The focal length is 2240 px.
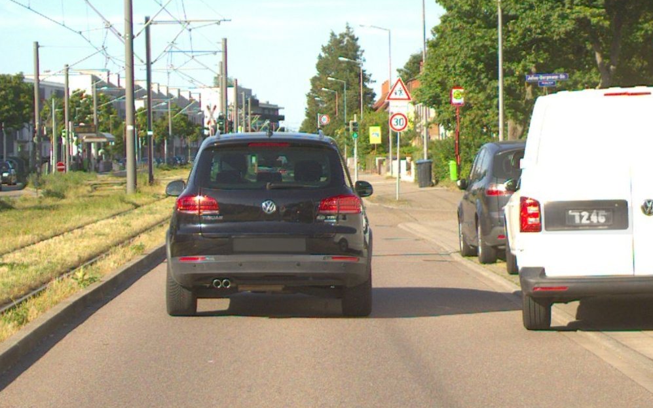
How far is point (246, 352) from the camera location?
54.3 ft

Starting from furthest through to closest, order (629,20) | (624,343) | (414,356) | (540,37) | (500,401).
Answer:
(540,37) > (629,20) > (624,343) > (414,356) > (500,401)

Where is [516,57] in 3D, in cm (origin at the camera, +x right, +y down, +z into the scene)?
(583, -447, 6890)

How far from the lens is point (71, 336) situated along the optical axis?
705 inches

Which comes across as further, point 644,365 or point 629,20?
point 629,20

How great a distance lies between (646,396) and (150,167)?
200 feet

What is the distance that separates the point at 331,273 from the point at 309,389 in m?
5.13

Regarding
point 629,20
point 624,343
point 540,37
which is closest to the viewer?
point 624,343

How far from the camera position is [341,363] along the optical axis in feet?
51.2

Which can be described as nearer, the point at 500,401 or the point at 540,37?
the point at 500,401

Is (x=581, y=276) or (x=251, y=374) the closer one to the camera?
(x=251, y=374)

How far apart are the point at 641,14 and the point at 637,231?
4794 cm

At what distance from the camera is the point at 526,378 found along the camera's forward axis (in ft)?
47.6

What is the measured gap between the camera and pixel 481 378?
14594 millimetres

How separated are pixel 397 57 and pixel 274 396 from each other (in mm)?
56369

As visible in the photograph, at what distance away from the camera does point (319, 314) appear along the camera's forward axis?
2038 centimetres

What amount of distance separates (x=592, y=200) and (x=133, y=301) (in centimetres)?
589

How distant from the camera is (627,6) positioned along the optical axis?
6378 cm

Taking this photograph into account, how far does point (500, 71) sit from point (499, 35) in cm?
224

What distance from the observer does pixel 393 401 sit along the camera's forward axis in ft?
43.9

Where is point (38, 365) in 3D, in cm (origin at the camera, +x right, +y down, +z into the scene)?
(-199, 111, 1552)

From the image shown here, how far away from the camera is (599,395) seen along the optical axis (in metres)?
13.5

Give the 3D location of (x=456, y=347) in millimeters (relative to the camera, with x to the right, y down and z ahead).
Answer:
(975, 1068, 16829)
